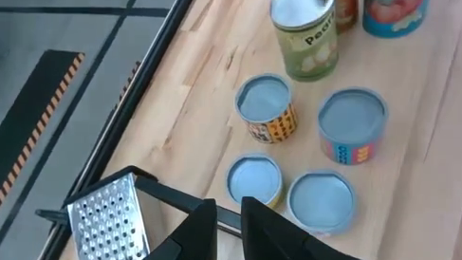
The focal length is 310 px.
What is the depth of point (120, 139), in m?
0.558
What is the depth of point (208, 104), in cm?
50.6
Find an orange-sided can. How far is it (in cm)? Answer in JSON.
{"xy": [345, 6], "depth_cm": 37.4}
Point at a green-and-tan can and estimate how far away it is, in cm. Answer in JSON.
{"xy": [302, 12], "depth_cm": 32.0}
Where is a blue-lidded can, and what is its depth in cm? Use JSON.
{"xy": [397, 2], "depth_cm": 32.5}
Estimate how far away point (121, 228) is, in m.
0.404
